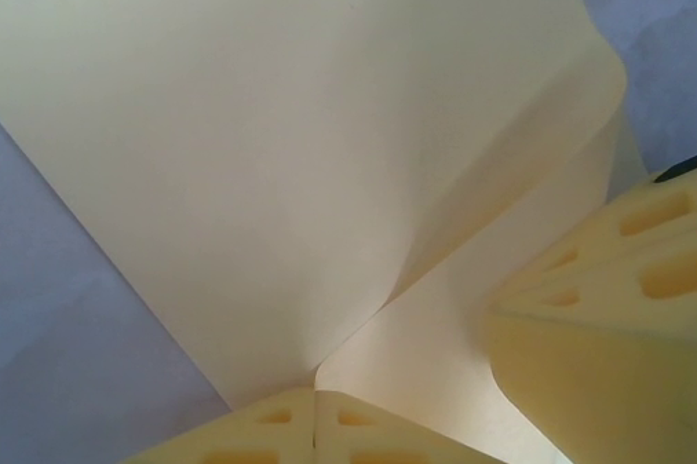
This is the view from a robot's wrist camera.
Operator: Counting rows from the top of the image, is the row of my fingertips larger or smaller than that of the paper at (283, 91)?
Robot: larger
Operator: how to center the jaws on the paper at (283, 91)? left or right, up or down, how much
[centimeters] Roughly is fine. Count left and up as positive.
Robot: +1, +5
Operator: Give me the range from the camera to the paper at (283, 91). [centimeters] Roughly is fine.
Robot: 8
